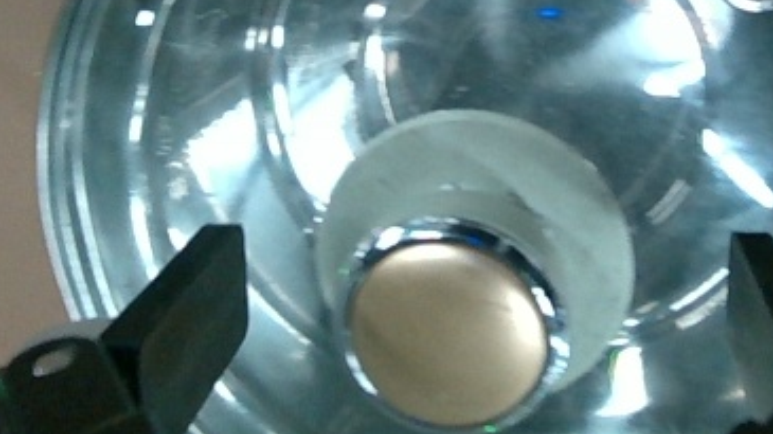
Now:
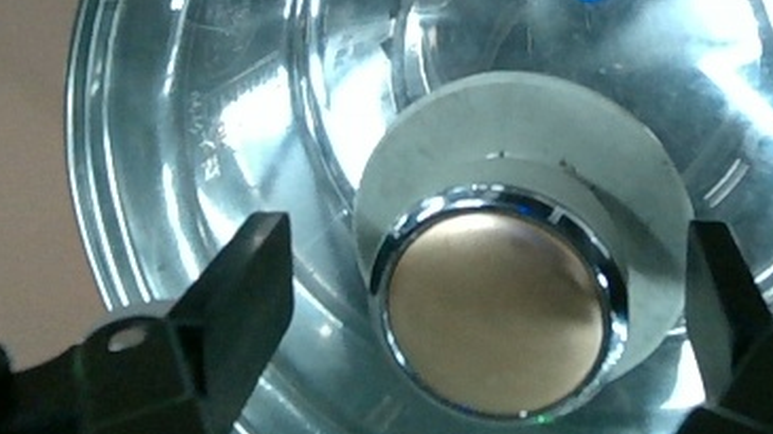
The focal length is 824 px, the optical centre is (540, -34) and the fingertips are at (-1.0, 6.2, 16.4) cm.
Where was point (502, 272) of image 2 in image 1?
[455, 297]
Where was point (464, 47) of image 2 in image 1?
[423, 70]
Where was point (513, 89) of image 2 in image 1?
[468, 127]
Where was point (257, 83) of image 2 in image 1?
[223, 106]
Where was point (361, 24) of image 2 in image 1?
[324, 46]
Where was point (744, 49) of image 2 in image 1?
[689, 70]
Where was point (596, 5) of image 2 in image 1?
[549, 32]
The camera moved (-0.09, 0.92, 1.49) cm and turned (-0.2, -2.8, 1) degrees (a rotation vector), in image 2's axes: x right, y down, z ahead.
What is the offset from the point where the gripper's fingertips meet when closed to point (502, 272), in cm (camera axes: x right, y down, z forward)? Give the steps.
In image 1: (455, 297)
Lens distortion: small
Corrected for the turn = (455, 297) rotated by (0.2, 2.8, -1) degrees = (501, 294)
Disparity in y = 294 - 272 = 22 px
Pixels from centre = 294 - (-34) = 328 px
Depth = (focal length * move down - pixels from centre * move ahead) / disparity = (824 * 0.92 - 328 * 1.49) / 22 = (758.08 - 488.72) / 22 = 269.36 / 22 = 12.2 cm
Right of the camera = (x - centre x) * depth / focal length = (502 - 540) * 12.2 / 824 = -0.6 cm
Down from the camera = (y - centre y) * depth / focal length = (272 - (-34)) * 12.2 / 824 = 4.5 cm
Offset = (right, down, depth) - fingertips = (-0.6, 4.5, 12.2) - (-1.0, 6.2, 16.4) = (0.4, -1.7, -4.2) cm
Between the fingers? no
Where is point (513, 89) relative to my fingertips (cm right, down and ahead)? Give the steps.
In image 1: (468, 127)
Lens distortion: small
Corrected for the turn = (468, 127) rotated by (0.2, 2.8, -1) degrees = (511, 124)
Disparity in y = 124 - 89 = 35 px
Pixels from centre = 124 - (-34) = 158 px
Depth = (focal length * move down - pixels from centre * move ahead) / disparity = (824 * 0.92 - 158 * 1.49) / 35 = (758.08 - 235.42) / 35 = 522.66 / 35 = 14.9 cm
Right of the camera = (x - centre x) * depth / focal length = (513 - 540) * 14.9 / 824 = -0.5 cm
Down from the camera = (y - centre y) * depth / focal length = (89 - (-34)) * 14.9 / 824 = 2.2 cm
Offset = (right, down, depth) - fingertips = (-0.5, 2.2, 14.9) - (-1.0, 6.2, 16.4) = (0.5, -4.0, -1.5) cm
Between the fingers? no
